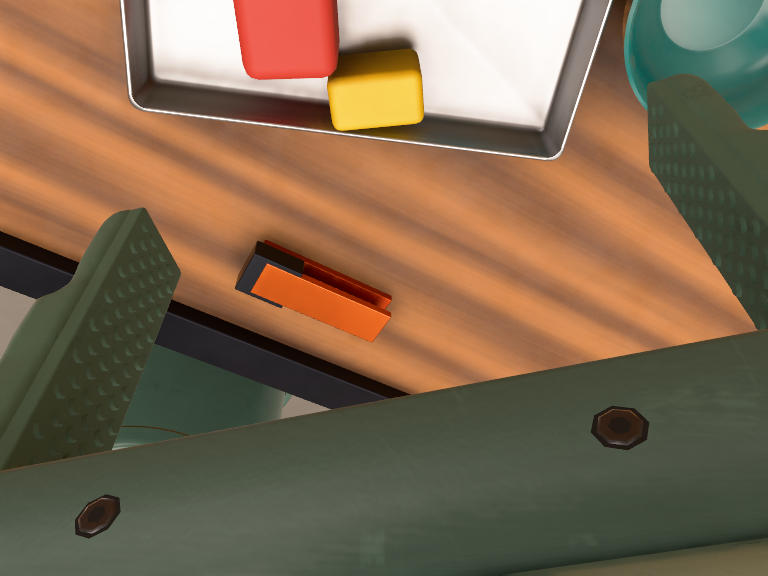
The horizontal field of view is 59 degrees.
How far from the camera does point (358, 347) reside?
51.9 centimetres

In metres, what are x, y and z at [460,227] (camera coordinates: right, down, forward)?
(0.052, -0.041, 0.455)

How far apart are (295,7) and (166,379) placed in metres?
0.55

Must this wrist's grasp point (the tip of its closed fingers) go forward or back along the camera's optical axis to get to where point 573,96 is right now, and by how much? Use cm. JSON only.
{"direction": "forward", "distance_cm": 21.5}

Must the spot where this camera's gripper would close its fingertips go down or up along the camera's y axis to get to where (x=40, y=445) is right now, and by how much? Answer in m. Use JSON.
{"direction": "down", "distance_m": 0.047}

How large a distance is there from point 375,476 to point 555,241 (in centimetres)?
42.2

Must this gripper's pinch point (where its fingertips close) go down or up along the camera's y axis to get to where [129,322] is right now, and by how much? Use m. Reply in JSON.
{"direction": "down", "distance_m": 0.030}

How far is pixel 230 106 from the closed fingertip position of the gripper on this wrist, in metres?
0.25

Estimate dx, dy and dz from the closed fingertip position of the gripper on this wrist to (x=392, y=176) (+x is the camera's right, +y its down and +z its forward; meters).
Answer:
(0.004, -0.048, 0.279)

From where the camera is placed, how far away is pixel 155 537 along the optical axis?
0.06 m

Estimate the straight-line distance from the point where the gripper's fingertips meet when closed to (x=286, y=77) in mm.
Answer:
213

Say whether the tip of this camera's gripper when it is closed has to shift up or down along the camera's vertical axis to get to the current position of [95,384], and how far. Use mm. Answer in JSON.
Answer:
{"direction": "down", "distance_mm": 40}

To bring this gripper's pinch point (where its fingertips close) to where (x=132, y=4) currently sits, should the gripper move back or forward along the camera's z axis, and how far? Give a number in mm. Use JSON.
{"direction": "forward", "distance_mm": 188}

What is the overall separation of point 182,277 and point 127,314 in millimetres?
350

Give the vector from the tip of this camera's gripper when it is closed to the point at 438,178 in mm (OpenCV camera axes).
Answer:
(33, -47, 281)

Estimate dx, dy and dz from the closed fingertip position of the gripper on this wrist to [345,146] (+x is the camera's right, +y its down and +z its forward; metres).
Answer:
(-0.026, -0.065, 0.266)

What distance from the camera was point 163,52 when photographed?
376 millimetres

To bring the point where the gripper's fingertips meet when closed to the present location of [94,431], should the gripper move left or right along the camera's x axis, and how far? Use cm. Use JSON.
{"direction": "left", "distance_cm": 5.3}

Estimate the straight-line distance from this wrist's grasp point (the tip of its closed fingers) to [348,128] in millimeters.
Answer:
222

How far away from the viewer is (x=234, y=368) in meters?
0.51
